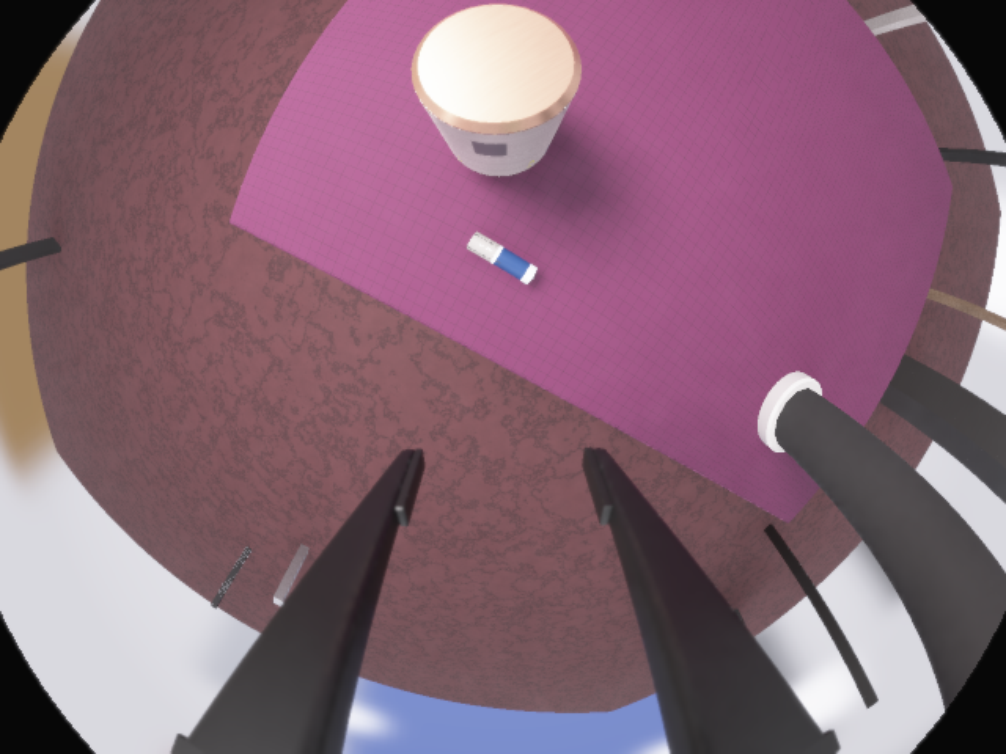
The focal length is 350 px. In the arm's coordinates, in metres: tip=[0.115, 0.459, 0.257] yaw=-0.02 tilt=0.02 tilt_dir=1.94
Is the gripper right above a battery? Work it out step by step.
Battery: at (502, 258)
Spot straight below the gripper: (504, 330)
Offset right in the picture: about -0.001 m
Offset up in the picture: about 0.055 m
Picture right, in the arm's axes = (cos(yaw), sin(yaw)) = (cos(-0.02), sin(-0.02)) = (1.000, -0.020)
Picture up, in the arm's axes = (-sin(yaw), cos(yaw)) = (0.020, 1.000)
Move = offset right * picture right + offset up * picture up = -0.001 * (1.000, -0.020) + 0.055 * (0.020, 1.000) = (0.000, 0.055) m
New position = tip + move = (0.115, 0.459) + (0.000, 0.055) = (0.115, 0.514) m
Length of the move = sqrt(0.000^2 + 0.055^2) = 0.055 m
Lined up (within 0.02 m)? 0.055 >= 0.02, so no
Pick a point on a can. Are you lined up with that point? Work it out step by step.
Can: at (497, 84)
Spot straight below the gripper: (504, 330)
Offset right in the picture: about -0.002 m
Offset up in the picture: about 0.138 m
Picture right, in the arm's axes = (cos(yaw), sin(yaw)) = (cos(-0.02), sin(-0.02)) = (1.000, -0.020)
Picture up, in the arm's axes = (-sin(yaw), cos(yaw)) = (0.020, 1.000)
Move = offset right * picture right + offset up * picture up = -0.002 * (1.000, -0.020) + 0.138 * (0.020, 1.000) = (0.001, 0.138) m
New position = tip + move = (0.115, 0.459) + (0.001, 0.138) = (0.116, 0.597) m
Length of the move = sqrt(0.001^2 + 0.138^2) = 0.138 m
Lined up (within 0.02 m)? 0.138 >= 0.02, so no
